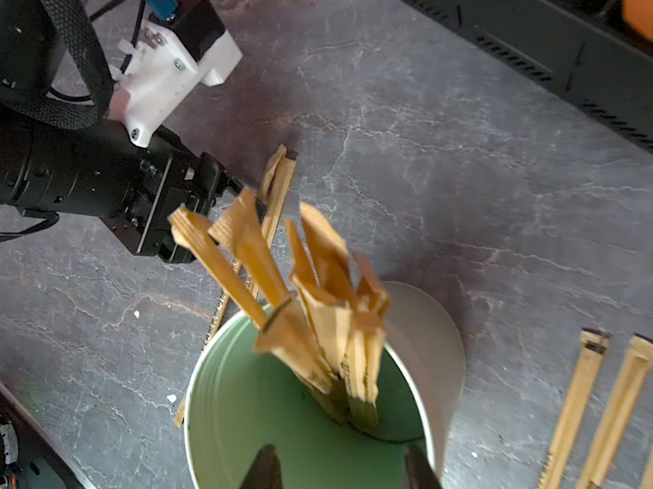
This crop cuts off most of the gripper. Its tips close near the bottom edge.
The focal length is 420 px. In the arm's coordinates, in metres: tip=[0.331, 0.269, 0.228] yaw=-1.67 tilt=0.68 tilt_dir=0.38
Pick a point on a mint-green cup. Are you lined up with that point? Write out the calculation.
Mint-green cup: pixel (249, 407)
Where the gripper would land if lowered vertically: (450, 358)
Offset right in the image ≈ -0.090 m
Offset up in the image ≈ -0.016 m
Image right, in the arm's axes = (cos(yaw), sin(yaw)) = (cos(-1.67), sin(-1.67)) = (-0.099, -0.995)
Image up, in the arm's axes = (-sin(yaw), cos(yaw)) = (0.995, -0.099)
Move = offset right × image right + offset up × image up = -0.090 × (-0.099, -0.995) + (-0.016) × (0.995, -0.099) = (-0.007, 0.091) m
Target = tip + move = (0.331, 0.269) + (-0.007, 0.091) = (0.324, 0.360) m
Distance to move = √((-0.007)² + 0.091²) = 0.091 m
Lined up (within 0.02 m)? 0.091 ≥ 0.02, so no
